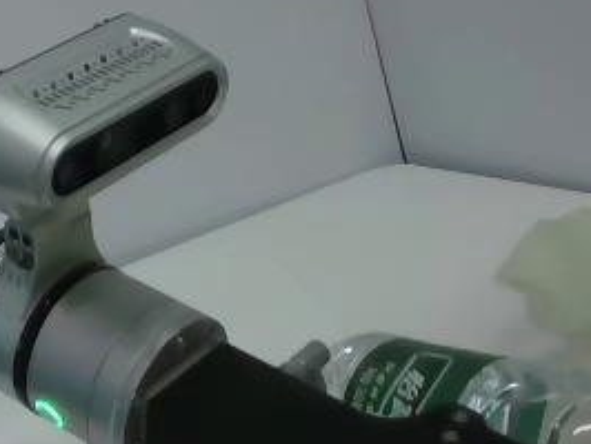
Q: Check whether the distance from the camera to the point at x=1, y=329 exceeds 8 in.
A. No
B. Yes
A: B. Yes
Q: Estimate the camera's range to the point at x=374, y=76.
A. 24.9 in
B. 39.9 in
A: B. 39.9 in
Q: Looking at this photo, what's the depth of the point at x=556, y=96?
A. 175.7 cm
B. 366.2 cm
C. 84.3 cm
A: C. 84.3 cm
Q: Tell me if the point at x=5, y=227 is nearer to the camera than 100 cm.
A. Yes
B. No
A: A. Yes
